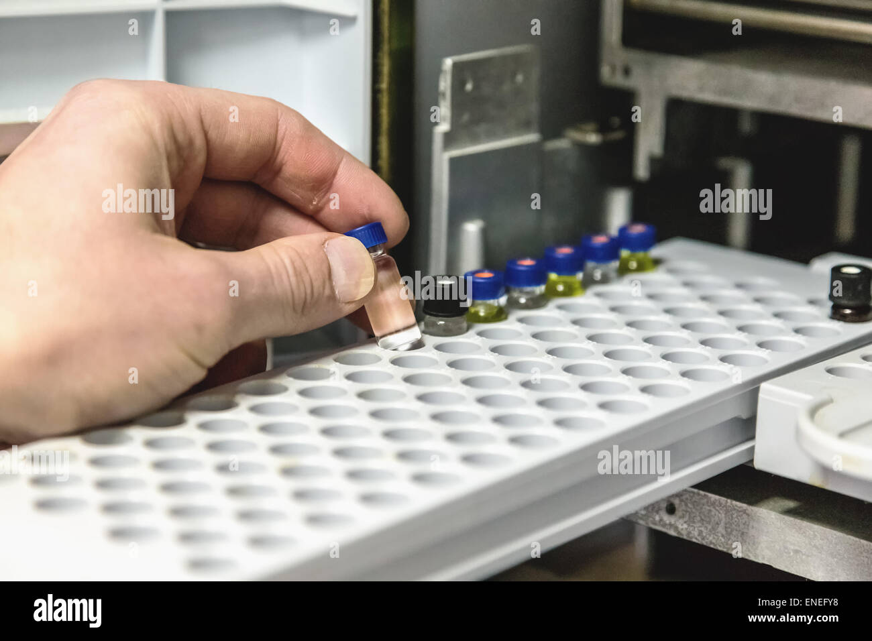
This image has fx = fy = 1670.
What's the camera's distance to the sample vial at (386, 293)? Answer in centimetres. 42.4
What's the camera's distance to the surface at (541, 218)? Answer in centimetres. 50.5
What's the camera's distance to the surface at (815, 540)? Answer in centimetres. 37.8
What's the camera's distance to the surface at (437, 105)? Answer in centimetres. 47.0
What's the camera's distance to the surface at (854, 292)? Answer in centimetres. 44.0
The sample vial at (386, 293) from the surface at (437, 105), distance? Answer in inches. 2.8
